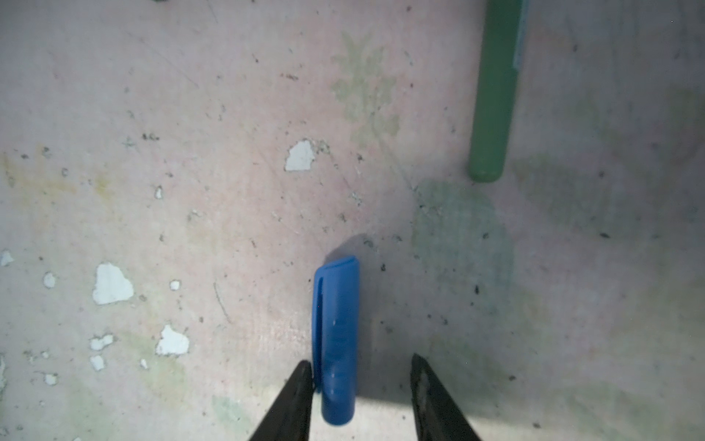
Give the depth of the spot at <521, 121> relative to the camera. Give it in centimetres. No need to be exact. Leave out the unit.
8
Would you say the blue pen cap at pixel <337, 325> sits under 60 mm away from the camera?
nope
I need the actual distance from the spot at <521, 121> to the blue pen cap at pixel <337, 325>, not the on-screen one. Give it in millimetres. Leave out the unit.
88
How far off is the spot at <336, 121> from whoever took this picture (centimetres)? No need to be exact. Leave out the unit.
9
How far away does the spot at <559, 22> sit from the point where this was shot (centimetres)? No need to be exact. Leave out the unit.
8
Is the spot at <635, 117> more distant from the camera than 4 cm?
yep
